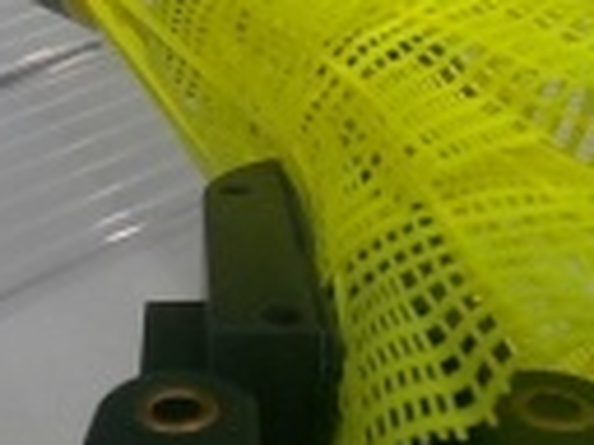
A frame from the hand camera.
Say which is more distant from the camera: pixel <81, 368> or pixel <113, 178>. -> That would be pixel <113, 178>.
Pixel <178, 257> is how far from the camera? -> The depth is 28.5 centimeters.
Is the camera closer to pixel <248, 349> than to pixel <58, 90>? Yes or no? -> yes
Please verify whether the lens is less than 42 centimeters from pixel <11, 354>. Yes or no? -> yes
camera to pixel <132, 229> distance pls -> Maybe 28.8 centimeters.
